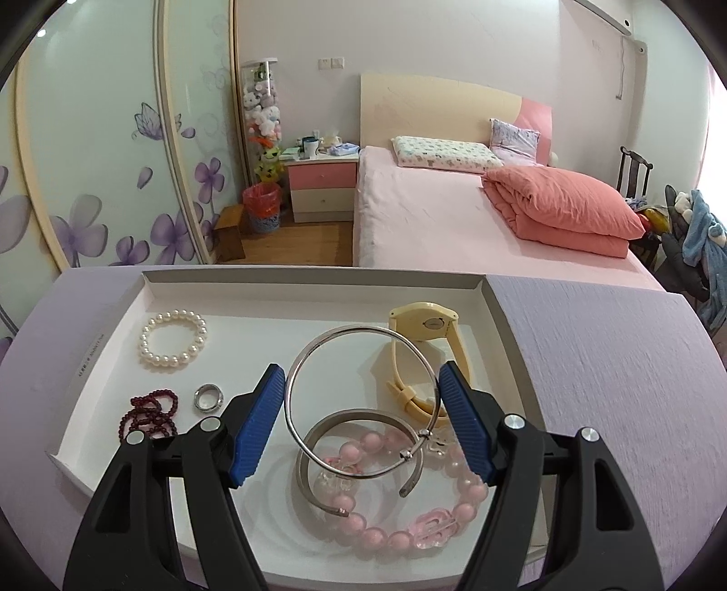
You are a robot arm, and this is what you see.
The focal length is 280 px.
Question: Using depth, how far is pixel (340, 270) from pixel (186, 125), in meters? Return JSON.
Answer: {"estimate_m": 1.502}

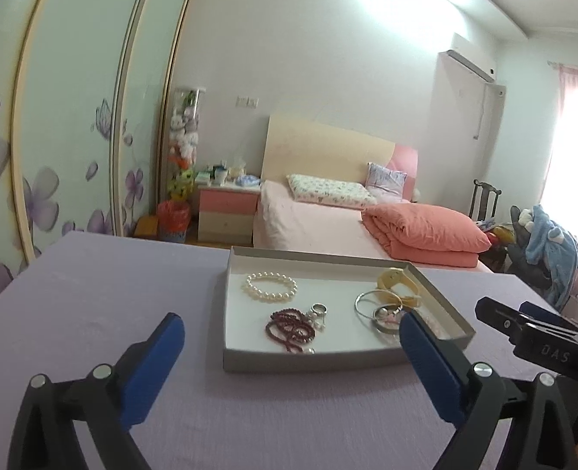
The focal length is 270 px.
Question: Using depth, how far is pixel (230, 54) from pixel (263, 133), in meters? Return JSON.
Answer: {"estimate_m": 0.769}

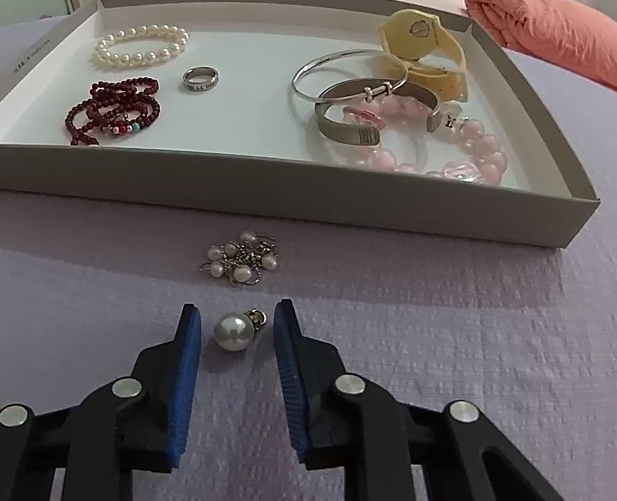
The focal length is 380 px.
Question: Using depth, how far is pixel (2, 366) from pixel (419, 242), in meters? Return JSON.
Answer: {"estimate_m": 0.176}

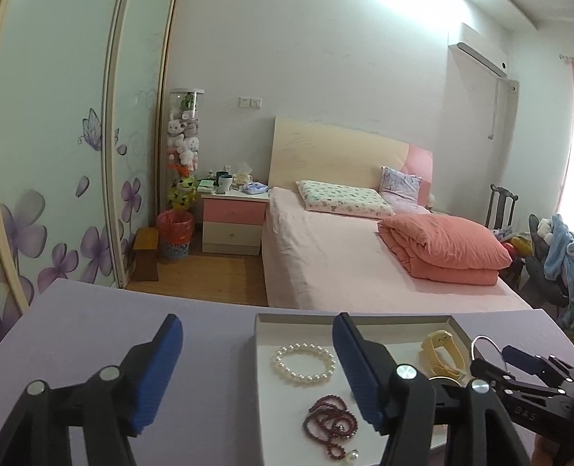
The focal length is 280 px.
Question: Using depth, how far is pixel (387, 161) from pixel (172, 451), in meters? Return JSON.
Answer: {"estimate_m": 2.397}

